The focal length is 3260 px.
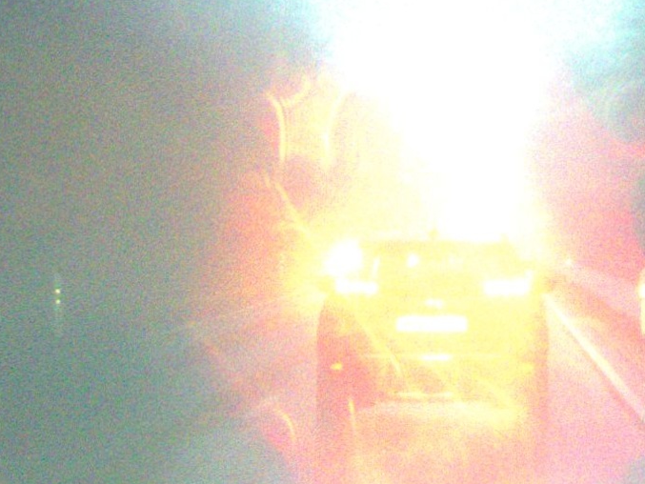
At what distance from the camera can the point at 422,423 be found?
23.4 m

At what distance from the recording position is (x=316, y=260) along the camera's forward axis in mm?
23312

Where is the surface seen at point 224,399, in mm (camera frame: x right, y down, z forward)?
(-703, 1126, 23449)

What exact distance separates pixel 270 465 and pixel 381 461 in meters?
0.80

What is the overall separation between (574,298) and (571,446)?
3.47 feet

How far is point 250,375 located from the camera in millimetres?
23493

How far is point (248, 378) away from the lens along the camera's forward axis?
2330 cm

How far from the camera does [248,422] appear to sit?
23.4m

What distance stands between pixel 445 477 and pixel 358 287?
150 cm

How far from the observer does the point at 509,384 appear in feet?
76.9

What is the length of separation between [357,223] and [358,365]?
1022 millimetres

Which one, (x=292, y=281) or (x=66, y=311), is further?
(x=66, y=311)

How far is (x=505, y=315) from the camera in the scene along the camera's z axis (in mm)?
23451

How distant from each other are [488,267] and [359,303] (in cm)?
96

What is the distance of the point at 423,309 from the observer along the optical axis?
2333cm

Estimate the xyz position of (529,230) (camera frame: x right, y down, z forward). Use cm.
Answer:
(149, -9, 2350)

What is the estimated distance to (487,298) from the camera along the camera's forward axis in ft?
76.8

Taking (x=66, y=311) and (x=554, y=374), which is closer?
(x=554, y=374)

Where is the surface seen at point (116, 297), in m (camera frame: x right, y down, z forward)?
(-3.11, 0.85, 49.64)

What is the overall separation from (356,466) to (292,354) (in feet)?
3.03
